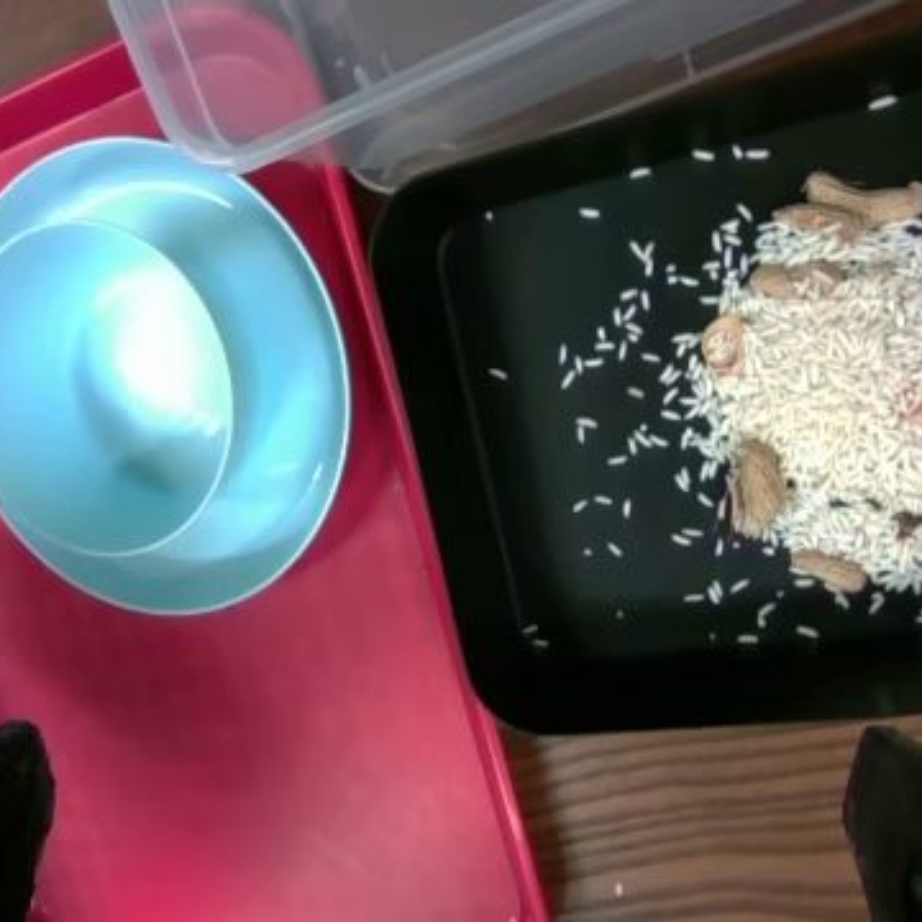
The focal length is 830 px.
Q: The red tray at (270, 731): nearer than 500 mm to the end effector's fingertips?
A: Yep
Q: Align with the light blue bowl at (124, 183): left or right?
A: Left
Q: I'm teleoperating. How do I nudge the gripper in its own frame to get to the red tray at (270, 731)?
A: Left: 0.079 m, then down: 0.186 m, then forward: 0.207 m
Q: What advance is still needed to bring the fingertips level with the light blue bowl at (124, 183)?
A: 0.256 m
